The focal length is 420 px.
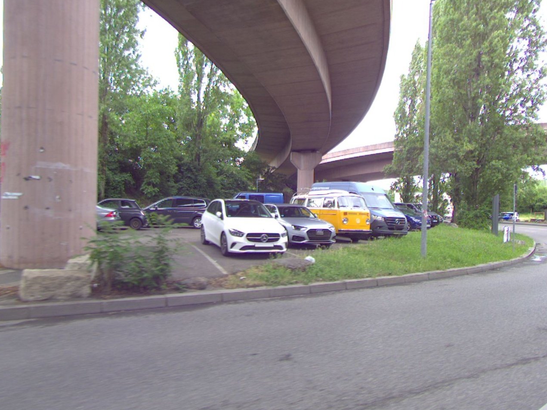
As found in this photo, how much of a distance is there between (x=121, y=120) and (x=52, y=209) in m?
29.7

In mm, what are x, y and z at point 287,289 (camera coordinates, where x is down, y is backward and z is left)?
(1688, -8765, -281)

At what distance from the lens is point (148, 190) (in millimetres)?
33602

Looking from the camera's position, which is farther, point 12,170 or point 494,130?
point 494,130

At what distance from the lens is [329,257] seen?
36.8 ft

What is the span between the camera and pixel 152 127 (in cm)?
3436

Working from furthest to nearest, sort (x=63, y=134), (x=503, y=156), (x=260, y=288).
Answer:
(x=503, y=156), (x=63, y=134), (x=260, y=288)

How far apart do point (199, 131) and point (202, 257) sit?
37.5m

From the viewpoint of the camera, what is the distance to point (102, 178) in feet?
100

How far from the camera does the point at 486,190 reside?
36.3 m

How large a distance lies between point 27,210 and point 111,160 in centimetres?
2649

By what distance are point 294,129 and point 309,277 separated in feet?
114

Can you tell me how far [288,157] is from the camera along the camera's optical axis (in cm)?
6209

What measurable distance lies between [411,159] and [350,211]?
157 ft

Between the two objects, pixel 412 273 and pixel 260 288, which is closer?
pixel 260 288

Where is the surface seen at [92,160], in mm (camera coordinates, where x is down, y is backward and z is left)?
(-1006, -9829, 4239)

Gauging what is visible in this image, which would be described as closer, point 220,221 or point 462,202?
point 220,221

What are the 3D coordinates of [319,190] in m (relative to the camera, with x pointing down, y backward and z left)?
(-0.58, -17.86, -1.89)

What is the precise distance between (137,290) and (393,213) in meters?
13.3

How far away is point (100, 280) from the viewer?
7153mm

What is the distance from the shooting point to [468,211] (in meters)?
35.7

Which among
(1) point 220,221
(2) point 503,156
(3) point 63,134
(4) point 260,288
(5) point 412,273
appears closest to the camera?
(4) point 260,288

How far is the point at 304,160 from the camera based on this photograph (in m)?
52.1
